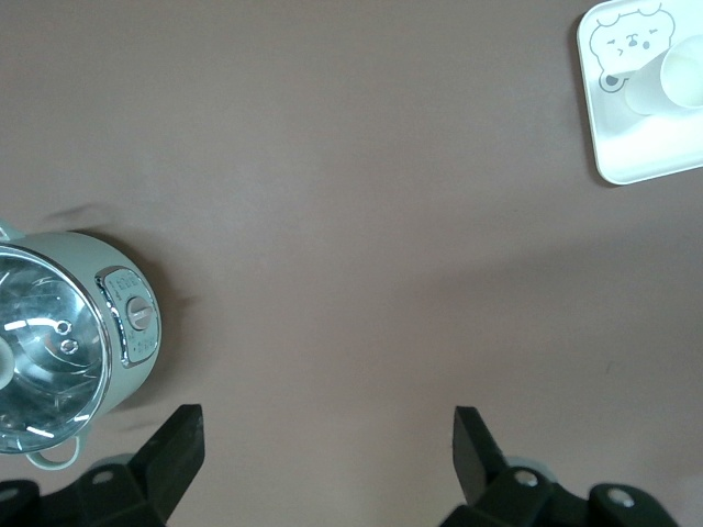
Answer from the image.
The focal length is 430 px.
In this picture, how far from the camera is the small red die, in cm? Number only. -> small red die not found
Guess how far the spot at pixel [592, 496] is from the lens. Use cm. Number only. -> 10.0
Locate the tray with one point. -> [647, 160]
